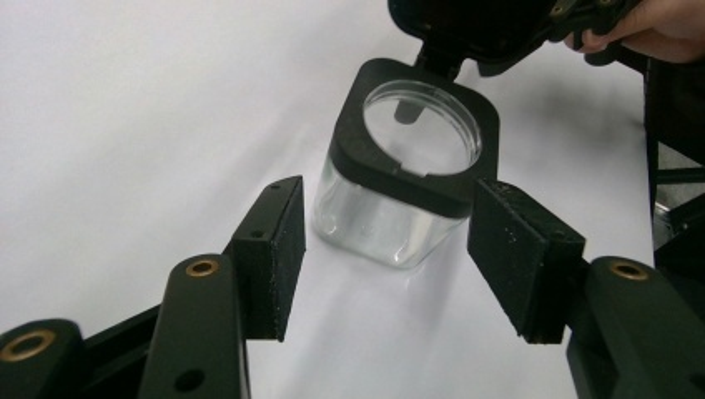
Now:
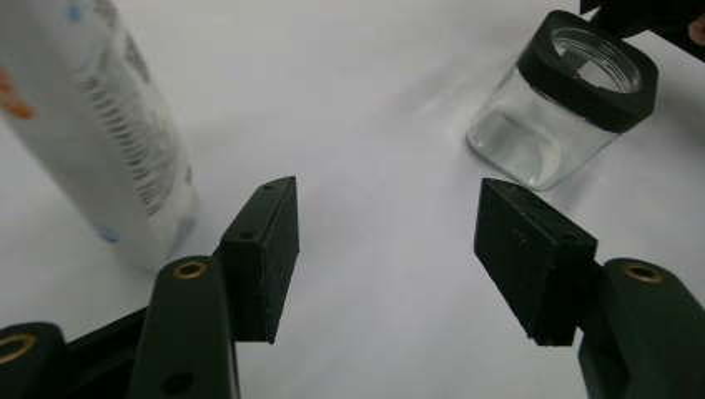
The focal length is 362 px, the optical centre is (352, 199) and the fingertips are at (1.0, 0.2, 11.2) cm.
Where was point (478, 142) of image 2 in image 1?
[329, 228]
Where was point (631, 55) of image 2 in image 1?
[466, 102]
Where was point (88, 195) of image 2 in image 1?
out of view
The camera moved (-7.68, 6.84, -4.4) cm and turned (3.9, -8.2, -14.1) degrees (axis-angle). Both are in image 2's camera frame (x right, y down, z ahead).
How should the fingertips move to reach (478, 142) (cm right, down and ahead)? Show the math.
Same point in image 1: (329, 228)
Lens distortion: small
Without the rotation = (329, 228) rotated by (-3.9, 8.2, 14.1) degrees = (371, 253)
Disparity in y = 253 - 142 = 111 px
Pixels from centre = 253 - 199 = 54 px
Depth = (focal length * move down - pixels from centre * move ahead) / disparity = (362 * 6.84 - 54 * (-4.4)) / 111 = (2476.08 - (-237.6)) / 111 = 2713.68 / 111 = 24.4 cm
Right of the camera = (x - centre x) * depth / focal length = (478 - 352) * 24.4 / 362 = 8.5 cm
Down from the camera = (y - centre y) * depth / focal length = (142 - 199) * 24.4 / 362 = -3.8 cm
From the fingertips = (right, down, depth) - fingertips = (8.5, -3.8, 24.4) - (1.0, 0.2, 11.2) = (7.5, -4.0, 13.2) cm
Between the fingers? no
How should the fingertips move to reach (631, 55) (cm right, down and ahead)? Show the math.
Same point in image 1: (466, 102)
Lens distortion: small
Without the rotation = (466, 102) rotated by (-3.9, 8.2, 14.1) degrees = (542, 161)
Disparity in y = 161 - 55 = 106 px
Pixels from centre = 161 - 199 = -38 px
Depth = (focal length * move down - pixels from centre * move ahead) / disparity = (362 * 6.84 - (-38) * (-4.4)) / 106 = (2476.08 - 167.2) / 106 = 2308.88 / 106 = 21.8 cm
Right of the camera ~ 16.9 cm
Down from the camera ~ -8.8 cm
From the fingertips = (right, down, depth) - fingertips = (16.9, -8.8, 21.8) - (1.0, 0.2, 11.2) = (15.9, -9.0, 10.6) cm
Between the fingers? no
